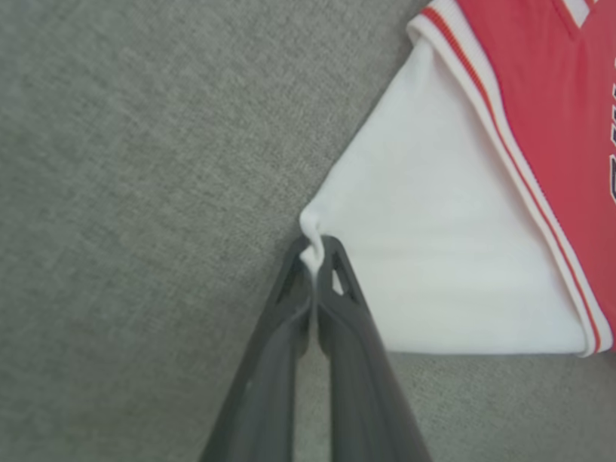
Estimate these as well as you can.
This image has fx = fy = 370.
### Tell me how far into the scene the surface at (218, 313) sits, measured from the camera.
9.7 centimeters

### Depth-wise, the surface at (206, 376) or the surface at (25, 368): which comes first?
the surface at (25, 368)

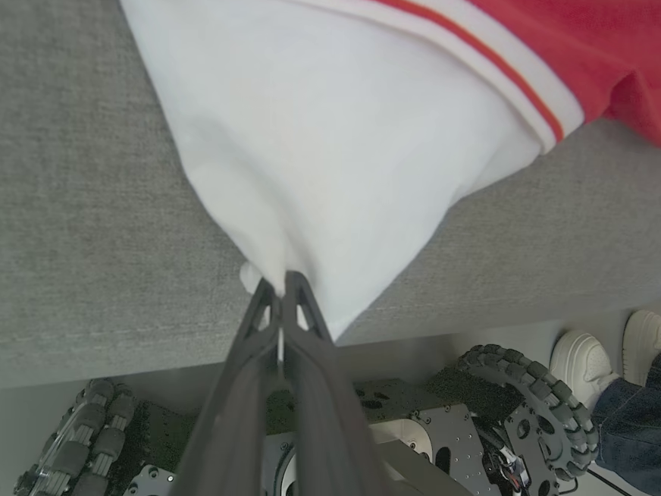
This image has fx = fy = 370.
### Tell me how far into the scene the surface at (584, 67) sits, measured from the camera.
12.6 centimeters

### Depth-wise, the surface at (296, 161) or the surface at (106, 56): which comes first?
the surface at (106, 56)

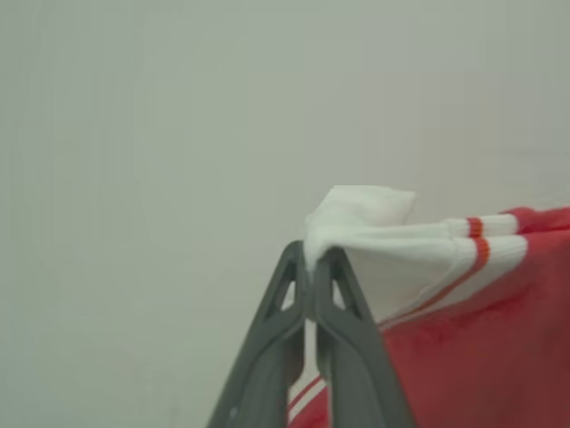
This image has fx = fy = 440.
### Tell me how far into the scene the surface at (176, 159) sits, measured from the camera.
40.9 centimeters

